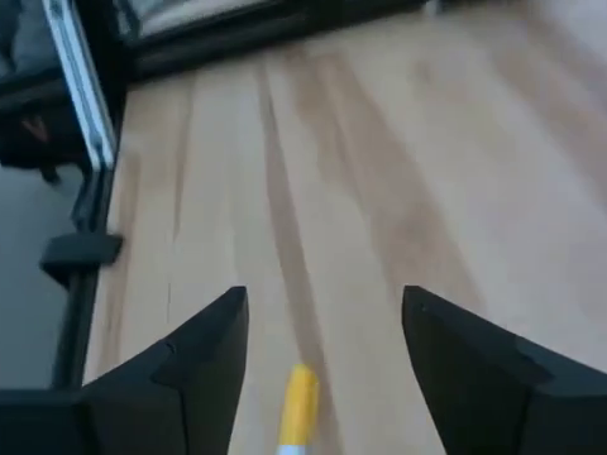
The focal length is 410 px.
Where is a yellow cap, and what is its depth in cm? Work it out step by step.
Location: (300, 412)
Endpoints: (284, 403), (316, 407)
Size in the image = sqrt((316 - 284)^2 + (407 - 403)^2) = 32 px
True size ≈ 1.6 cm
Depth = focal length * true size / size in the image = 410 * 1.6 / 32 = 20.5 cm
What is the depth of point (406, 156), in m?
0.29
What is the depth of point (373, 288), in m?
0.24
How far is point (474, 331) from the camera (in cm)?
7.7
